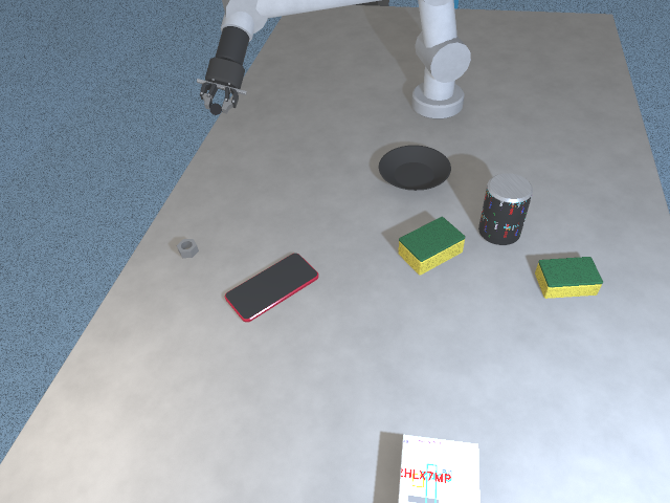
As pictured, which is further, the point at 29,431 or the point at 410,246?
the point at 410,246

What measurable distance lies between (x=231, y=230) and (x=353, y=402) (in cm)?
42.3

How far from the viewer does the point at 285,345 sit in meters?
0.837

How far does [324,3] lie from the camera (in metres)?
1.098

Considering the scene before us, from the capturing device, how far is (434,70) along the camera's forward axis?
114.0cm

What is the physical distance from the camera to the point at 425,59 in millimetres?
1150

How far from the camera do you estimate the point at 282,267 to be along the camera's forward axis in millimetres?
935

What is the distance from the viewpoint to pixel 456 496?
2.085ft

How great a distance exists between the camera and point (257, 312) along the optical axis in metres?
0.872

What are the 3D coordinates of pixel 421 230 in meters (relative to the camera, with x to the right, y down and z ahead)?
(0.150, -0.037, 0.934)

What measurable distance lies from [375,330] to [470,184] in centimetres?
39.7

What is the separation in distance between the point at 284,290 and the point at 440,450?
0.363 metres

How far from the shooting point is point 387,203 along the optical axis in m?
1.044

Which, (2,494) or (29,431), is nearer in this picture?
(2,494)

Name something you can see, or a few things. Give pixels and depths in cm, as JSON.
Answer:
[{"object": "sponge", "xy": [430, 245], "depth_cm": 90.8}, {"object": "phone", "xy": [271, 287], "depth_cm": 90.6}, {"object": "can", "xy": [505, 209], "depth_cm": 88.7}]

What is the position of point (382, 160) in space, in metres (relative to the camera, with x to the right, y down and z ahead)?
(0.097, -0.185, 1.098)

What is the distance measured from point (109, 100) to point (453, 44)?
203.8cm

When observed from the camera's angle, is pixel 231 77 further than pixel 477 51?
No
